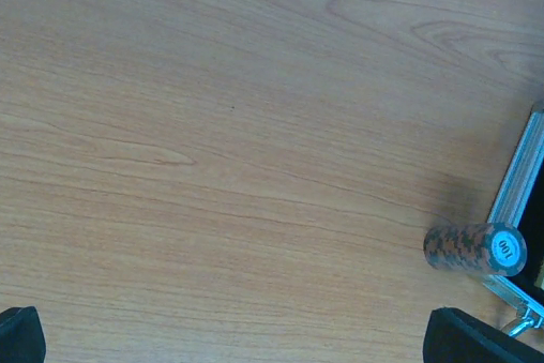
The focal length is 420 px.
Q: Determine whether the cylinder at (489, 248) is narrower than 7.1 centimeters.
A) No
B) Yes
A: B)
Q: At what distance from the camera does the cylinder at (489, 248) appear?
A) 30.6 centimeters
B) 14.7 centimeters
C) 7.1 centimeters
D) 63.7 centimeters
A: A)
